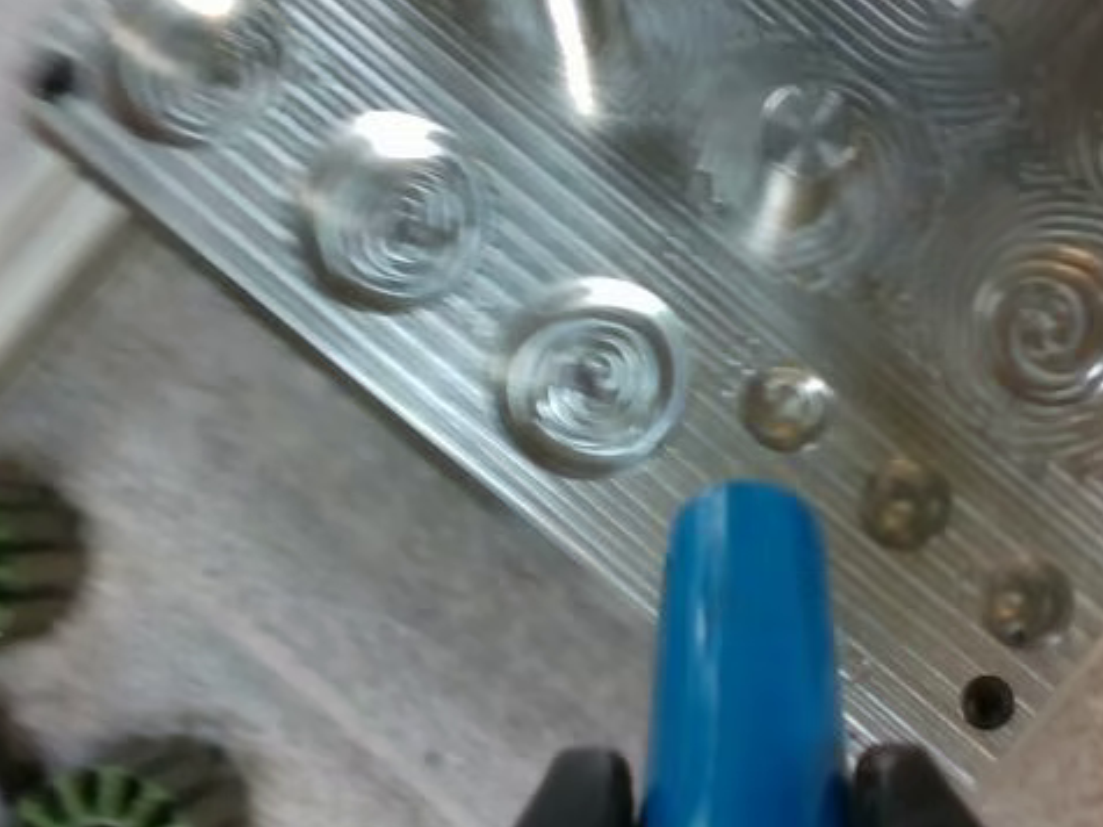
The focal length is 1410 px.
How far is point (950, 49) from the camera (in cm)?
28.5
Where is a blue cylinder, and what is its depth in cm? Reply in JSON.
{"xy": [739, 658], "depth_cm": 11.4}
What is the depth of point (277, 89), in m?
0.29
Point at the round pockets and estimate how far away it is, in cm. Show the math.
Location: (395, 214)
Edges: (358, 117), (424, 305)
Size in pixels = √((424 - 358)² + (305 - 117)²) = 199 px
Real size ≈ 4.0 cm
Depth = focal length × real size / size in pixels = 1410 × 4.0 / 199 = 28.3 cm
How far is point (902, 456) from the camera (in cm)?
28.0
